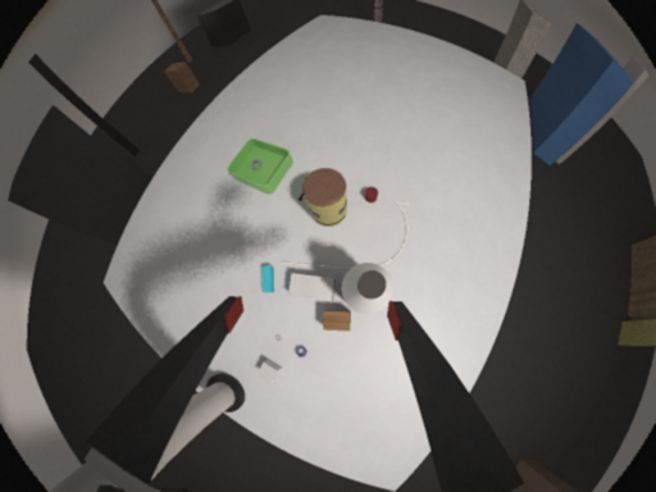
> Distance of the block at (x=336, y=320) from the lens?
375 mm
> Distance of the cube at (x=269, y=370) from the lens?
377 mm
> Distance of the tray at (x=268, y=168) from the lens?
513 mm
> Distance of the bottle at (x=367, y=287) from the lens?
233 mm
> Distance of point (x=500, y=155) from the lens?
474 mm
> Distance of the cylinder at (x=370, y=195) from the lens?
450 mm
